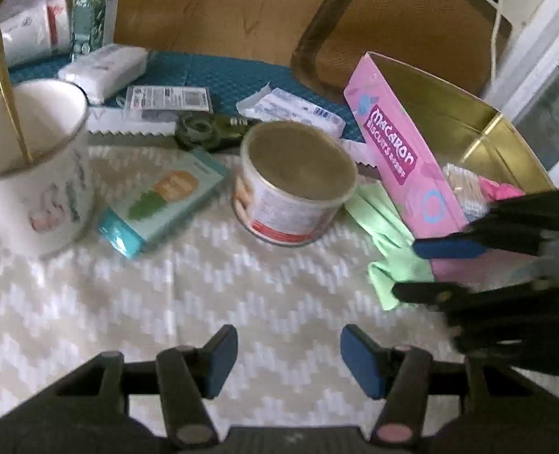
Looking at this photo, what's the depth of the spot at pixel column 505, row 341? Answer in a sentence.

The distance between the lens and the spot at pixel column 505, row 341 is 0.14 meters.

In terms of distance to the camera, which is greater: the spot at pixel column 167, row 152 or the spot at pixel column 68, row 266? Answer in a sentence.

Measured from the camera, the farther of the spot at pixel column 167, row 152 and the spot at pixel column 68, row 266 is the spot at pixel column 167, row 152.

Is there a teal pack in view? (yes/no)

Yes

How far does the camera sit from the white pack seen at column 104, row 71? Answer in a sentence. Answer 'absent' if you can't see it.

The distance from the camera to the white pack seen at column 104, row 71 is 0.28 meters.

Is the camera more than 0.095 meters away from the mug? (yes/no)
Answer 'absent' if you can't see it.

Yes

